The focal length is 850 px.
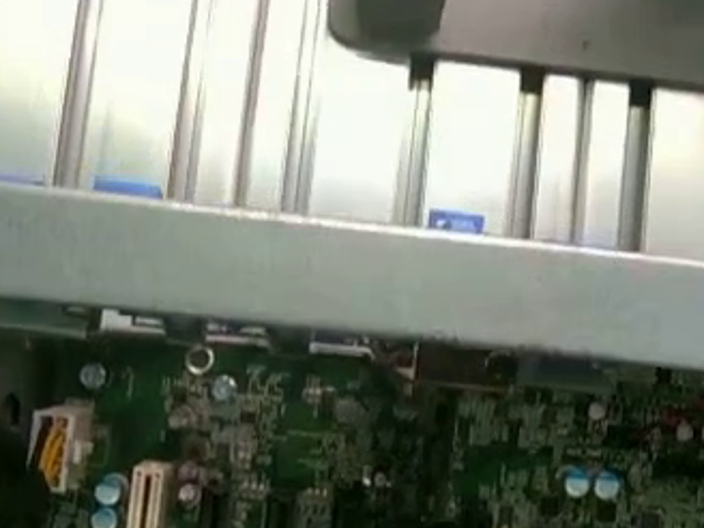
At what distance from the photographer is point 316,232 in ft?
0.404

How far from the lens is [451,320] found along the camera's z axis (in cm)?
12.2

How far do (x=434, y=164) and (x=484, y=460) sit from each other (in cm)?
10.3

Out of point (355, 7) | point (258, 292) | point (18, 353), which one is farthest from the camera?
point (355, 7)

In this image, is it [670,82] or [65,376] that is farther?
[670,82]

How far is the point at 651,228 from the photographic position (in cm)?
29.6

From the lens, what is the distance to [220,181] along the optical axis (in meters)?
0.294

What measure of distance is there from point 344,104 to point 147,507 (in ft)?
0.489

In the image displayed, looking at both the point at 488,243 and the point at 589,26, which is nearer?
the point at 488,243

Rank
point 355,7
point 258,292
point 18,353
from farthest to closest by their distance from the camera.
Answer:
point 355,7 → point 18,353 → point 258,292

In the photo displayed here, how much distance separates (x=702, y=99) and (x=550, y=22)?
62 millimetres

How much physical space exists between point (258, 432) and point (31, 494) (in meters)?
0.072

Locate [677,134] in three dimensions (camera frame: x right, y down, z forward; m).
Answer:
(0.117, -0.047, 0.300)

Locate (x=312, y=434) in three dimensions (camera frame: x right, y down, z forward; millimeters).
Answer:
(-12, 54, 268)

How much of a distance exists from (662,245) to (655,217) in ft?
0.033

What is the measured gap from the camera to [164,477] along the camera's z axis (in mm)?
255

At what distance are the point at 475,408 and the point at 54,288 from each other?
0.570 feet

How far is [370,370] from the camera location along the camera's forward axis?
27.0cm

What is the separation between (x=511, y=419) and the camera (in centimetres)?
26.9

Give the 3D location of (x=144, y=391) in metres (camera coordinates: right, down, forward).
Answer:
(-0.065, 0.040, 0.268)

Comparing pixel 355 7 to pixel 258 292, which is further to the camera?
pixel 355 7

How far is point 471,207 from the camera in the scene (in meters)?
0.295

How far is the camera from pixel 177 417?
0.258 meters
